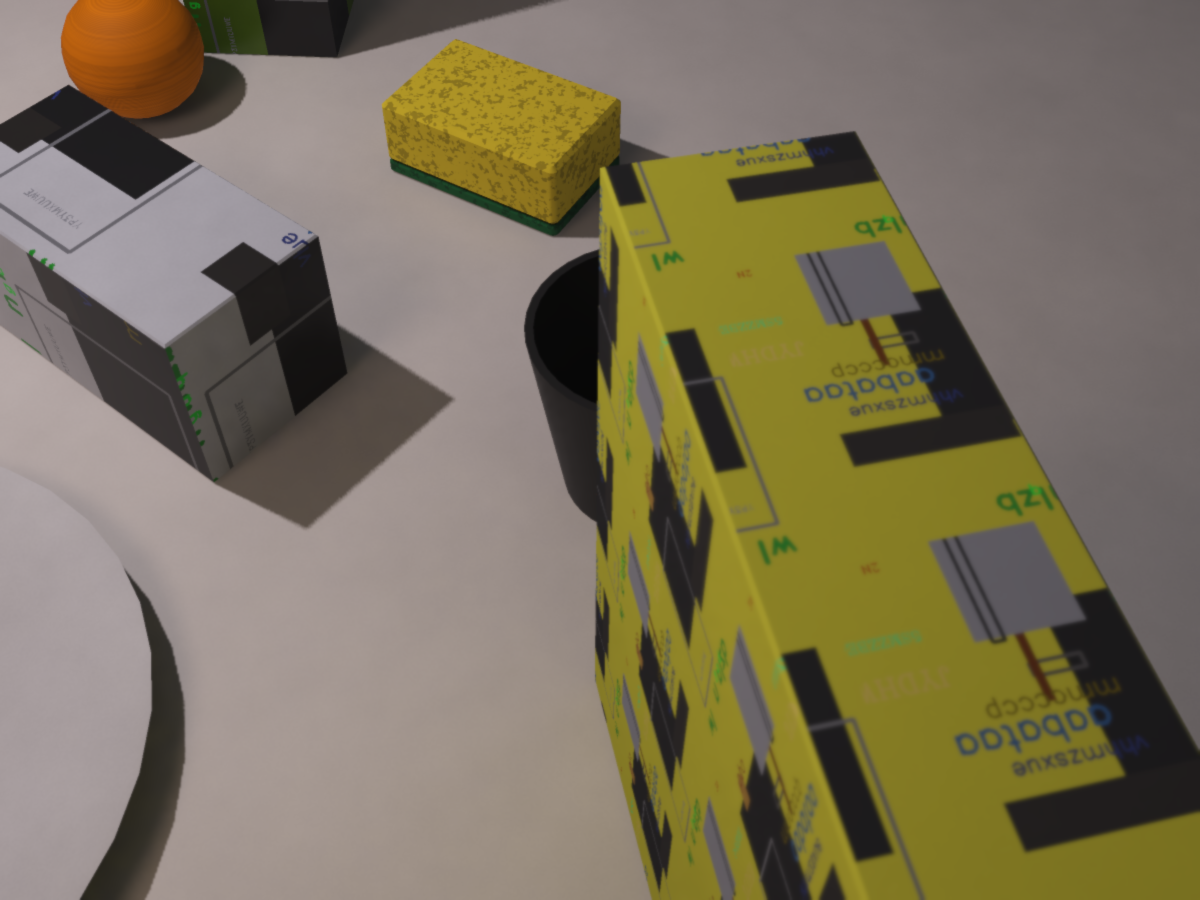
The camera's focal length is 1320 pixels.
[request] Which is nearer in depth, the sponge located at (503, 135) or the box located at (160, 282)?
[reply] box
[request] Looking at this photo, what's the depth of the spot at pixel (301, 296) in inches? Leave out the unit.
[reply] 18.6
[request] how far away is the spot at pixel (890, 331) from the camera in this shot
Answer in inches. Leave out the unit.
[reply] 9.5
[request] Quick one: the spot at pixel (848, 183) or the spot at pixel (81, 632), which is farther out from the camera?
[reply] spot at pixel (81, 632)
